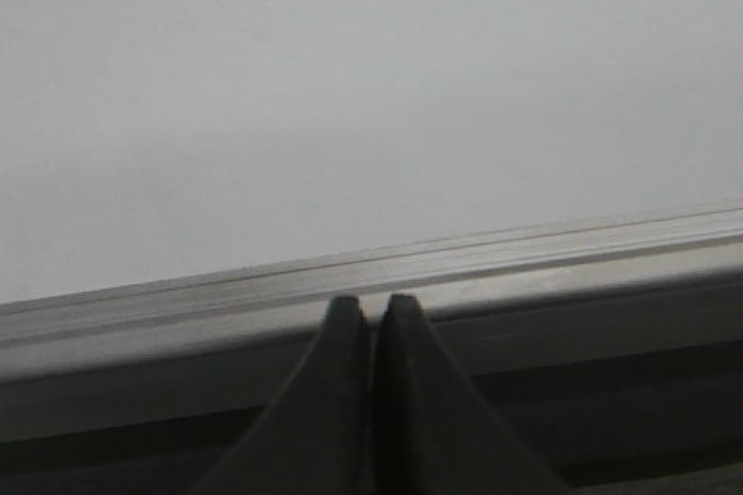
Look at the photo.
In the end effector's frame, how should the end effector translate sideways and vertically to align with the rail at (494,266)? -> 3.2 cm to the right and 2.6 cm down
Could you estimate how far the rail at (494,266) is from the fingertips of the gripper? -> 8.1 cm
